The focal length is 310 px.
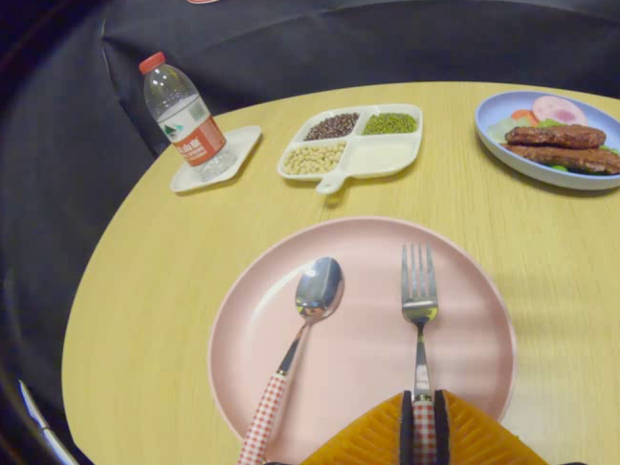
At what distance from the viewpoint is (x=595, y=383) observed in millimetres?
108

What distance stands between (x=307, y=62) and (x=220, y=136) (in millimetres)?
338

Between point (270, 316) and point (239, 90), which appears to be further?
point (239, 90)

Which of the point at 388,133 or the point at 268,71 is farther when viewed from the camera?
the point at 268,71

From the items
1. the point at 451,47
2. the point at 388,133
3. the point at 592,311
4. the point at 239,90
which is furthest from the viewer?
the point at 239,90

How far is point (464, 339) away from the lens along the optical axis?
166 mm

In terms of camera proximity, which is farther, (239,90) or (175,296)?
(239,90)

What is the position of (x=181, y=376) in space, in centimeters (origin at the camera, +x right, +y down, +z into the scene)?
(-13.5, 13.9, 23.9)

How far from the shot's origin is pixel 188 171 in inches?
18.22

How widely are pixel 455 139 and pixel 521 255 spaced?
20.0 cm

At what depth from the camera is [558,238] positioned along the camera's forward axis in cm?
19.4

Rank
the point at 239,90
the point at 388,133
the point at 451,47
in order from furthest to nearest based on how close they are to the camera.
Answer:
the point at 239,90 → the point at 451,47 → the point at 388,133

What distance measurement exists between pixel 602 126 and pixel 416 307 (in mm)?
381

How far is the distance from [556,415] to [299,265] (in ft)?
0.746

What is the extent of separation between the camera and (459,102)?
1.265 ft

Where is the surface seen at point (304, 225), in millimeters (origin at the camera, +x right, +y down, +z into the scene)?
(-5, -8, 300)

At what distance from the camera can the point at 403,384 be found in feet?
0.541

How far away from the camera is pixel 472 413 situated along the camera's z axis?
93 millimetres

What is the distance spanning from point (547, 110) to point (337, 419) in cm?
45.9

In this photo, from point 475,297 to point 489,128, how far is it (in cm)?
24.5

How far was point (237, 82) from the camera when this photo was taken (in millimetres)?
652

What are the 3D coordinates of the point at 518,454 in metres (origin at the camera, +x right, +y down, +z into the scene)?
(0.057, 0.083, 0.056)

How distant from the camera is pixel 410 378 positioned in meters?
0.165
